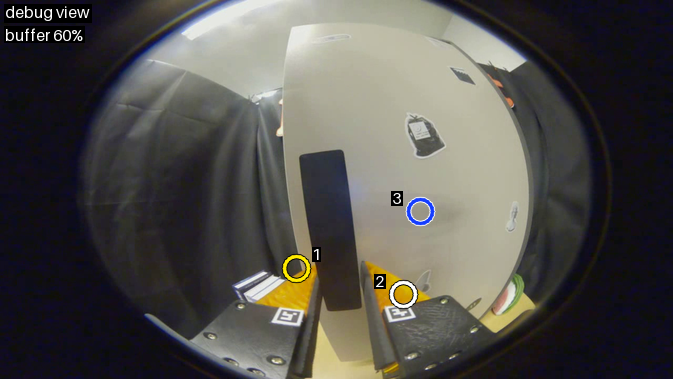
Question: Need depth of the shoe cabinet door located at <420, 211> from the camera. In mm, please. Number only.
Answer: 158

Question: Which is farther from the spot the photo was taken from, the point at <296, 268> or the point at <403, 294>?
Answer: point at <296, 268>

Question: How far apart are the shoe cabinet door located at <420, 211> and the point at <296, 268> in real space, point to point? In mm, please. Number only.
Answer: 749

